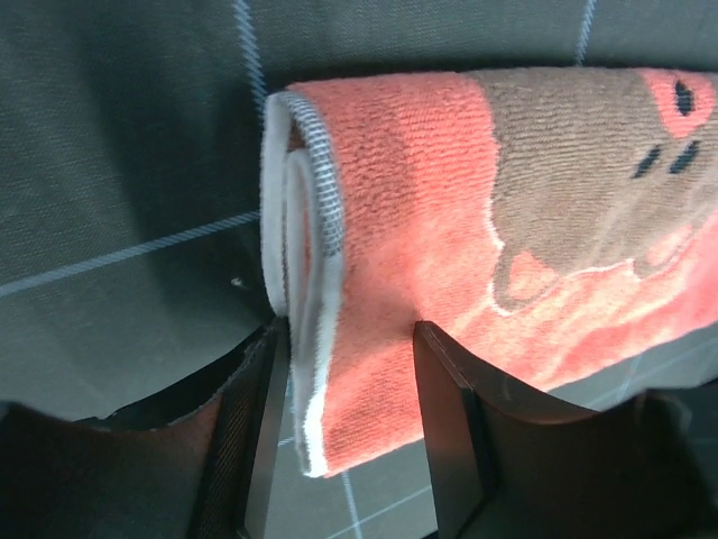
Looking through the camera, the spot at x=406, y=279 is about 0.126 m away.
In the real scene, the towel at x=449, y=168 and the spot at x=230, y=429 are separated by 0.076 m, point to point.
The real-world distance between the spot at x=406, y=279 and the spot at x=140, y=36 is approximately 0.086 m.
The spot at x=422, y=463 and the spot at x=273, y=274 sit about 0.178 m from each other.
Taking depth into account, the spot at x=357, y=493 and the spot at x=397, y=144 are 0.209 m apart.
